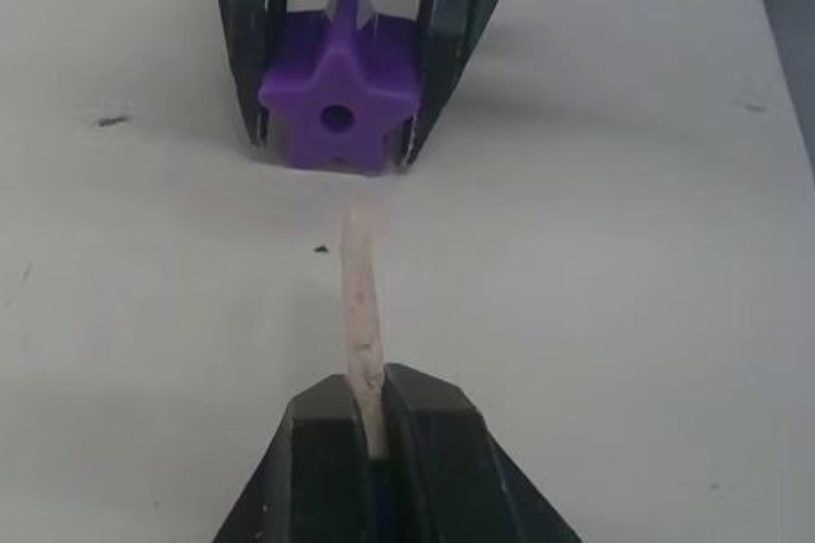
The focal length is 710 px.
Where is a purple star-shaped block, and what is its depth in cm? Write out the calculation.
Position in the image: (343, 83)
Edges: (314, 167), (371, 7)
Apparent size = √((371 - 314)² + (167 - 7)²) = 170 px
Physical size ≈ 3.6 cm
Depth = focal length · physical size / apparent size = 710 · 3.6 / 170 = 15.0 cm
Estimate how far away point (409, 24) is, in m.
0.153
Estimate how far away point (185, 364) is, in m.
0.126
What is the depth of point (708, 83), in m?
0.170
